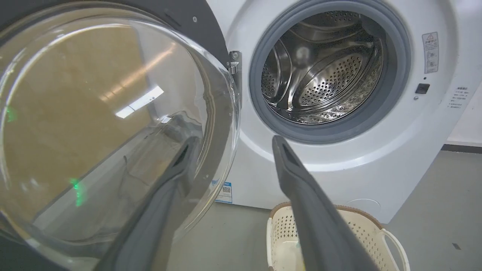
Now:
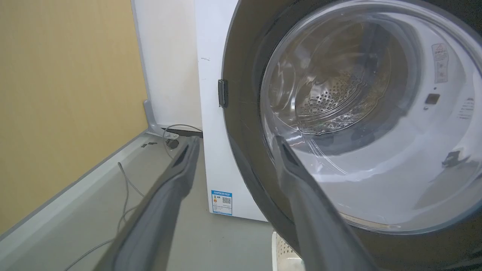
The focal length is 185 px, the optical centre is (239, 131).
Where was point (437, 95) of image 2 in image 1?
[427, 85]
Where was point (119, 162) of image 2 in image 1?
[124, 156]
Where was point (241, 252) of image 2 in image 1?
[241, 237]
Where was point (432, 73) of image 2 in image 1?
[422, 63]
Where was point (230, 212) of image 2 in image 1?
[230, 200]
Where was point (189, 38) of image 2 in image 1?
hidden
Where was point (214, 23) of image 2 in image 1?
hidden
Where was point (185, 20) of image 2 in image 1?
hidden
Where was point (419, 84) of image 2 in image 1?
[409, 74]
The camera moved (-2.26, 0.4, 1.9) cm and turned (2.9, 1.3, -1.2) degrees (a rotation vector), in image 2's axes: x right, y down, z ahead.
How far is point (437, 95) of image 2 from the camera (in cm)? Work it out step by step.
In image 1: (427, 85)
Lens distortion: too large to triangulate
Depth by eye ≈ 35.8 cm
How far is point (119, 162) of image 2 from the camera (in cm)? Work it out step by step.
In image 1: (124, 156)
Lens distortion: small
With the camera's turn undone = (124, 156) rotated by (-2.9, -1.3, 1.2) degrees = (117, 164)
Parallax in x = 117 - 119 = -2 px, too small to triangulate
Depth by eye ≈ 92.2 cm
